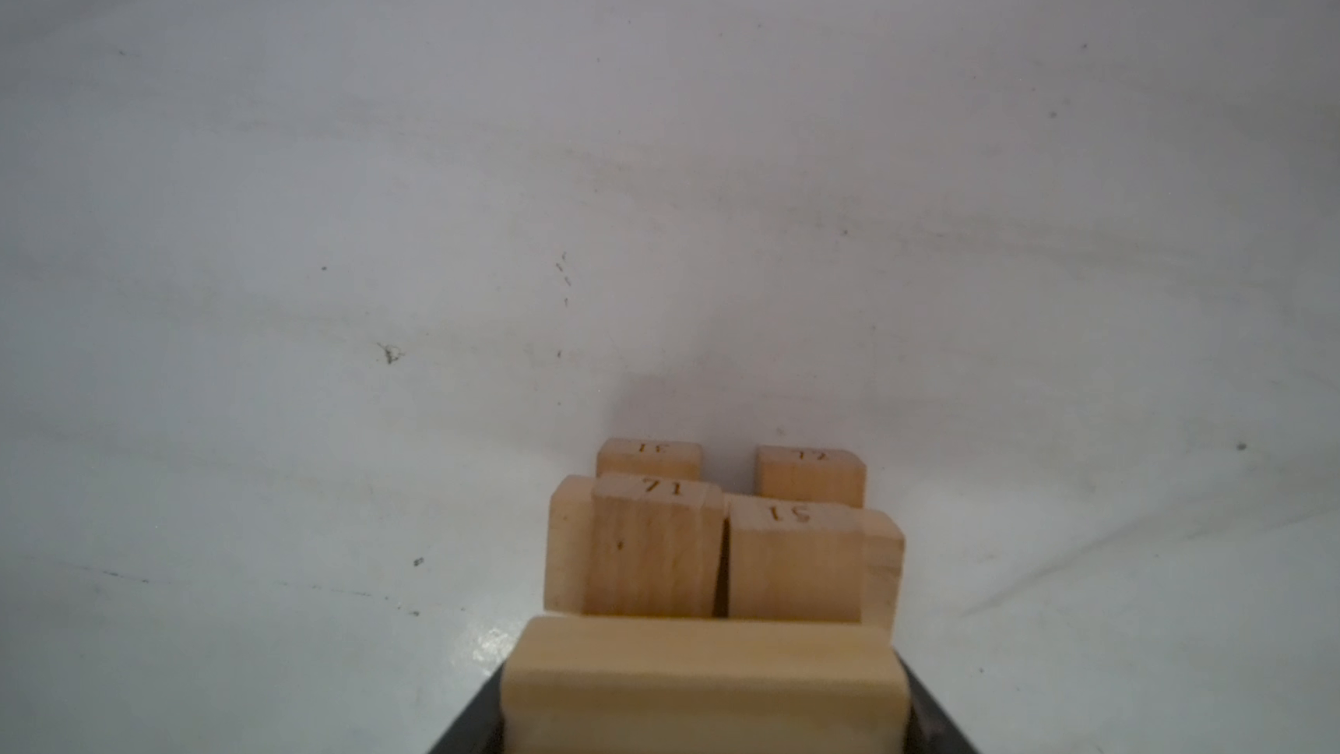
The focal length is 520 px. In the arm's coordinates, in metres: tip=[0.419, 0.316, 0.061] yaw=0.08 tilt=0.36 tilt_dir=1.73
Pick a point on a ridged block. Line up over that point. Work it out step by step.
Ridged block: pixel (700, 719)
Going straight down, the gripper lands at: (691, 683)
Offset right in the picture: about 0.001 m
Offset up in the picture: about 0.006 m (as if seen from straight overhead; perspective puts the point's pixel below the landing spot)
Picture right, in the arm's axes = (cos(yaw), sin(yaw)) = (cos(0.08), sin(0.08)) = (0.997, 0.080)
Picture up, in the arm's axes = (-sin(yaw), cos(yaw)) = (-0.080, 0.997)
Move = offset right * picture right + offset up * picture up = 0.001 * (0.997, 0.080) + 0.006 * (-0.080, 0.997) = (0.001, 0.006) m
New position = tip + move = (0.419, 0.316) + (0.001, 0.006) = (0.420, 0.322) m
Length of the move = sqrt(0.001^2 + 0.006^2) = 0.006 m
Lined up before the move (within 0.02 m)? 0.006 < 0.02, so yes
